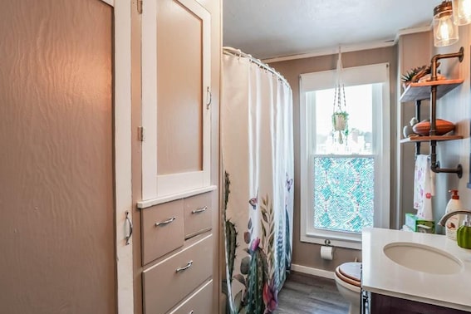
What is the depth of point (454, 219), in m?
1.471
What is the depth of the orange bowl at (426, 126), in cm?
165.3
